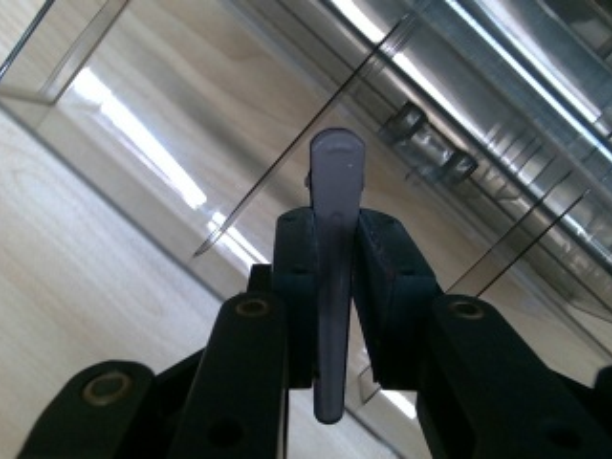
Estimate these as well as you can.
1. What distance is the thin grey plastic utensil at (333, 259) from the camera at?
3.8 in
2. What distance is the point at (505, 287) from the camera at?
8.4 in
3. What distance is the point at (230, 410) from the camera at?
2.0 in
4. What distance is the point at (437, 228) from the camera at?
8.3 in
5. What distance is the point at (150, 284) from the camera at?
8.4 in
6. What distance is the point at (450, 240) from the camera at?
8.3 in
